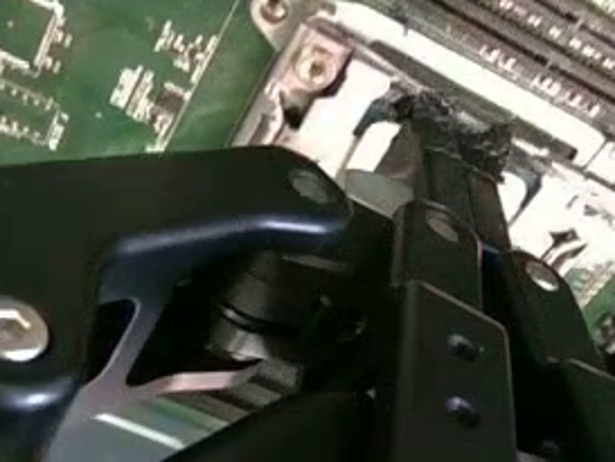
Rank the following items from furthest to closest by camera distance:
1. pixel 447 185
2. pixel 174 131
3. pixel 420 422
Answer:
pixel 174 131, pixel 447 185, pixel 420 422

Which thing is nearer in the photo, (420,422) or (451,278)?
(420,422)

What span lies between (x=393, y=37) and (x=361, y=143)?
0.023 meters

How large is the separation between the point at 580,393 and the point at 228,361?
0.134 feet

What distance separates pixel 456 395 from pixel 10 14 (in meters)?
0.140

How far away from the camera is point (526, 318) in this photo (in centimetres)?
11.0

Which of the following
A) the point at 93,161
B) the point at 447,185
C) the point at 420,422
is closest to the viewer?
the point at 420,422

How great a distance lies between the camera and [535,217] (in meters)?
0.197

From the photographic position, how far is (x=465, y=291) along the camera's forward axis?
10.6cm

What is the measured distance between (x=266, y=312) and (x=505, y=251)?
0.122ft

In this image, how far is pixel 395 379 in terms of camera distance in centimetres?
8.3

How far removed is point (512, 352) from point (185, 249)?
0.041m

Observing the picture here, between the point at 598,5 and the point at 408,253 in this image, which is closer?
the point at 408,253

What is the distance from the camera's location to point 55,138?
20.2 centimetres

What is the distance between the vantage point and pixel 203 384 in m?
0.107

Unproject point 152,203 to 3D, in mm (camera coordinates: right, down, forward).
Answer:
(-16, -3, 97)

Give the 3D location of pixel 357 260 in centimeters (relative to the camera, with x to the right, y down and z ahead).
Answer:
(0.6, 0.4, 11.3)

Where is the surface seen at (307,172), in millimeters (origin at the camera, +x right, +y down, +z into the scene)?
(0, -8, 117)

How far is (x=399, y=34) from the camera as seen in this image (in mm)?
180

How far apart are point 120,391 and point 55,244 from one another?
2.1 centimetres

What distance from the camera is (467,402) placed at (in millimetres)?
83

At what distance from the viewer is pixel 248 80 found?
190 millimetres

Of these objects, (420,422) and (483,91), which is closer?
(420,422)
